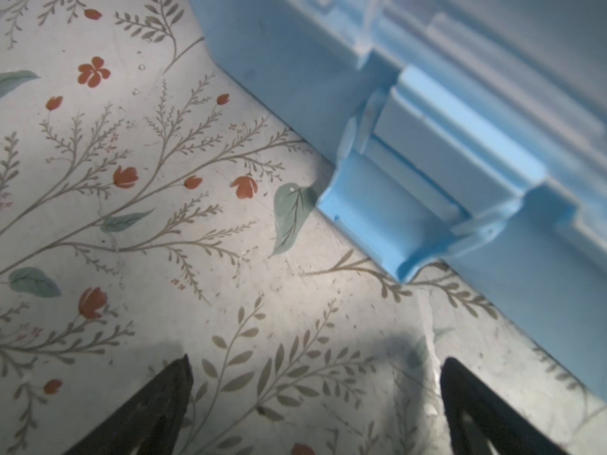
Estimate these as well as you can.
Prompt: Checking: how far is the blue latch from my camera right now?
Response: Somewhere near 6.6 centimeters.

Prompt: Relative to my fingertips, how far to the side is the blue latch?
Response: Something like 3.2 centimeters right.

Prompt: How far above or below the gripper's pointing line does the blue latch sit in the in-hand camera?
Response: Approximately 6.8 centimeters up.

